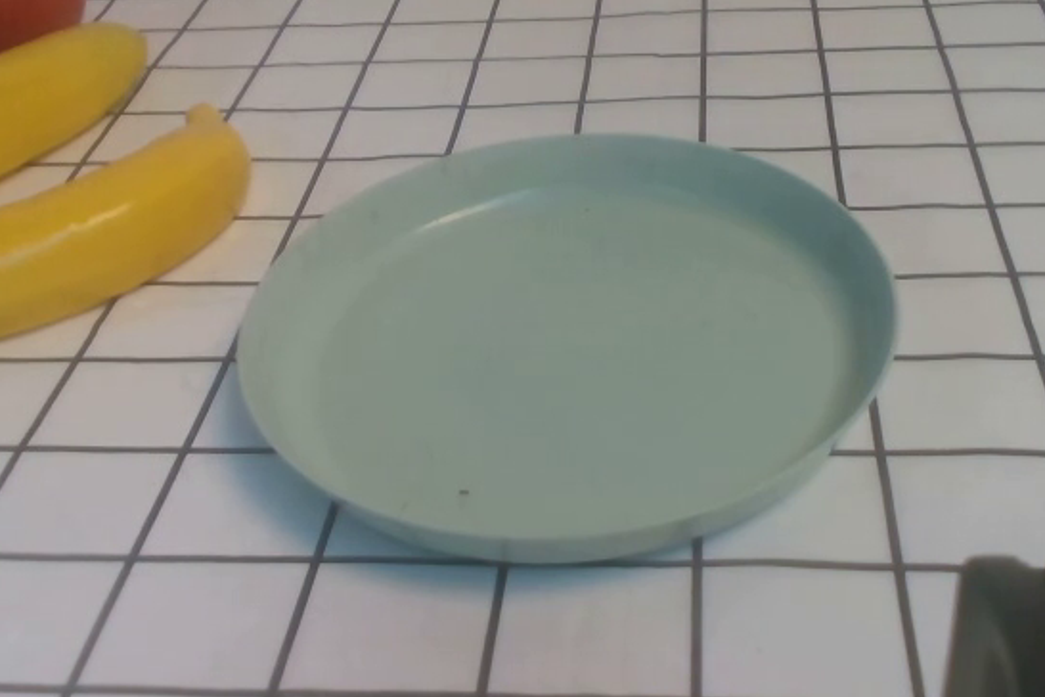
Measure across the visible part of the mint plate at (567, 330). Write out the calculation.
True size ≈ 19.6 cm
Edges: (237, 367), (897, 330)
Apparent size = sqrt((897 - 237)^2 + (367 - 330)^2) = 661 px
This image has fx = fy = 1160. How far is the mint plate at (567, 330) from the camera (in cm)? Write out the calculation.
Distance from the camera = focal length * true size / apparent size = 1160 * 19.6 / 661 = 34.4 cm
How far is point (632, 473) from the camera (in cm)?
32.6
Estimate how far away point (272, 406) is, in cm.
34.4
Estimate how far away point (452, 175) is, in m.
0.424
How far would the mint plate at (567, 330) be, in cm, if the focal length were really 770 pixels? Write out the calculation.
Distance from the camera = focal length * true size / apparent size = 770 * 19.6 / 661 = 22.8 cm
